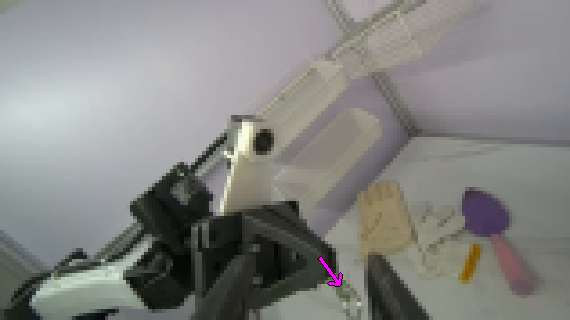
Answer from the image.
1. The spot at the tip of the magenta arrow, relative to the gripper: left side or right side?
Right
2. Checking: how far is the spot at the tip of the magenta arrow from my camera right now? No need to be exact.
About 14 centimeters
